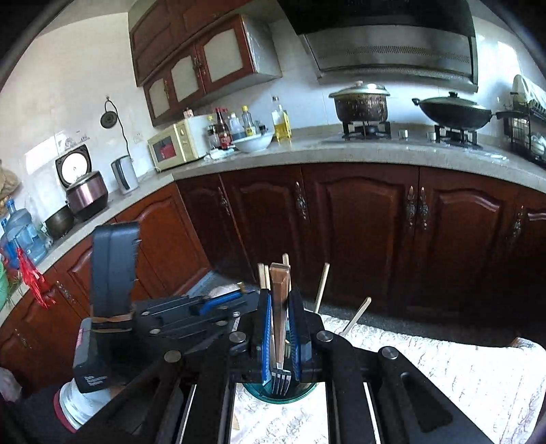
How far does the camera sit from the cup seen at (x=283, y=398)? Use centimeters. 21.1 cm
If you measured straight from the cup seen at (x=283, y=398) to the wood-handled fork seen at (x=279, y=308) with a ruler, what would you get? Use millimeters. 188 mm
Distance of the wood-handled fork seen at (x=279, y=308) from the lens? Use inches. 4.4 in
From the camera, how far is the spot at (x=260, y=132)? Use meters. 1.081 m
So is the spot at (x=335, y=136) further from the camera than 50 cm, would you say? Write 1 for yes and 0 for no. 1
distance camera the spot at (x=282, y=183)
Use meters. 0.768 m
